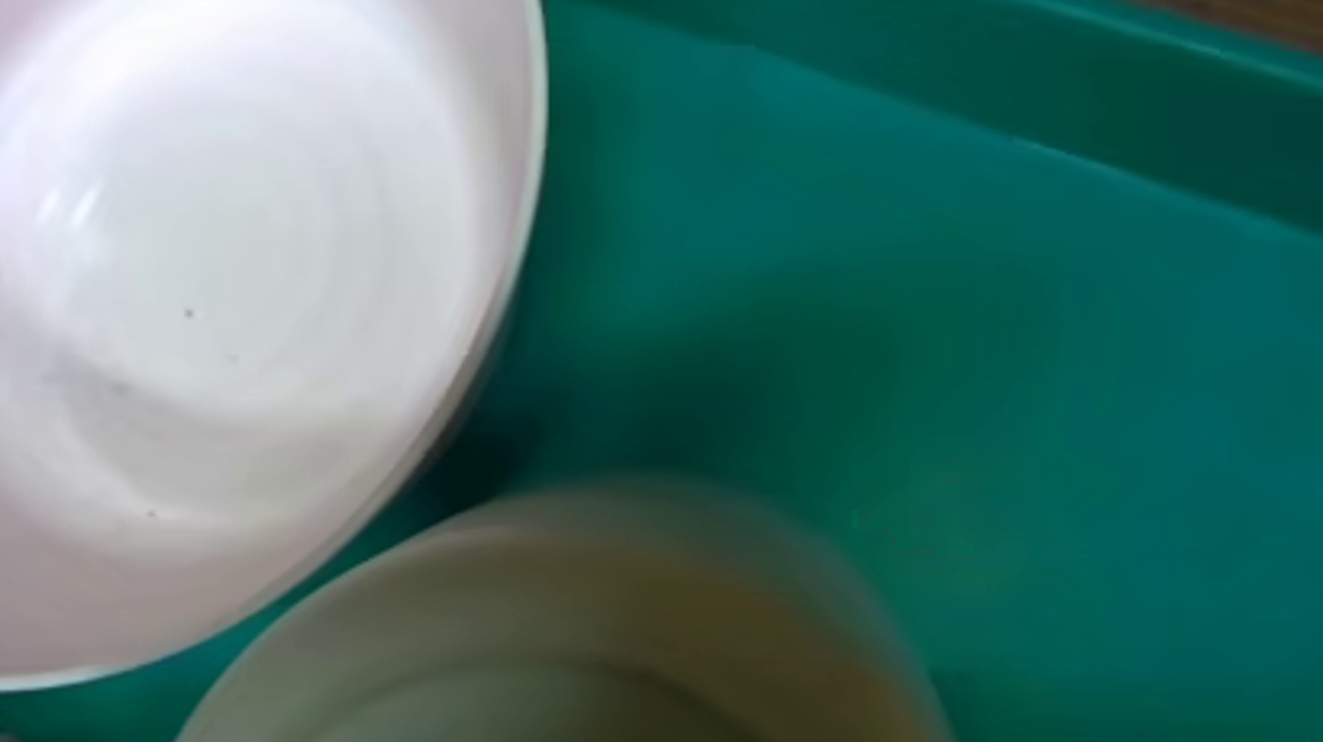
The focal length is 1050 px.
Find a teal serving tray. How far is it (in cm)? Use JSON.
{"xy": [1024, 272], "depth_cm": 14.1}
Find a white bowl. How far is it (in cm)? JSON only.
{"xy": [56, 146], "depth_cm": 15.3}
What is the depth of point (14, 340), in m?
0.152
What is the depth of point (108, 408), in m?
0.148
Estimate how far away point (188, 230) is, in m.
0.149
